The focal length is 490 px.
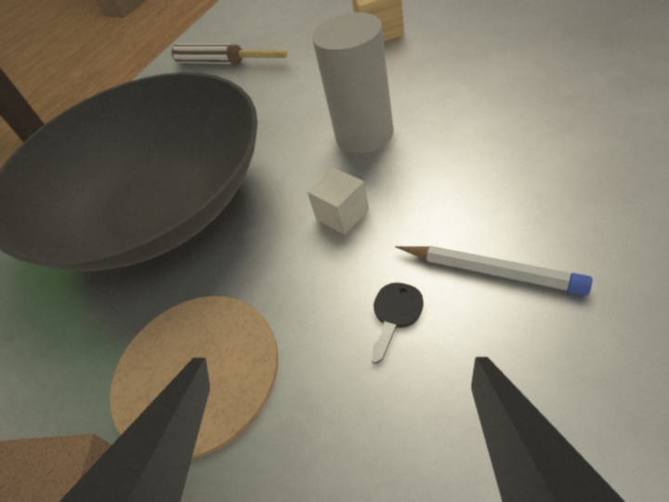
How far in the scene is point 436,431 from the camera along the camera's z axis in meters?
0.223

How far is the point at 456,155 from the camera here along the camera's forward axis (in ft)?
1.095

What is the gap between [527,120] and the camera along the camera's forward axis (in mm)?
342

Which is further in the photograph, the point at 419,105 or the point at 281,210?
the point at 419,105

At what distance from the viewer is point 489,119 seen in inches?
13.80

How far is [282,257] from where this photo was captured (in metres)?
0.306

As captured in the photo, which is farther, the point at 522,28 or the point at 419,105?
the point at 522,28

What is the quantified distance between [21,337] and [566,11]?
1.586 ft

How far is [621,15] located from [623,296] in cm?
27.8

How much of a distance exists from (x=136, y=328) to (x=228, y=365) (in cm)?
7.1

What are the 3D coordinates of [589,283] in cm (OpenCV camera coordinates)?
(12.7, 1.6, 24.4)

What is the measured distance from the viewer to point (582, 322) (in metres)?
0.243

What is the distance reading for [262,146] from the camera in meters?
0.381

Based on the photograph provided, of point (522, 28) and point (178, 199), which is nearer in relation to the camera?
point (178, 199)

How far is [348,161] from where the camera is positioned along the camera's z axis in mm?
351

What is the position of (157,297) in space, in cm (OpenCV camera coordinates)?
(-11.0, 2.9, 30.5)

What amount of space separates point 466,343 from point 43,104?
2185mm
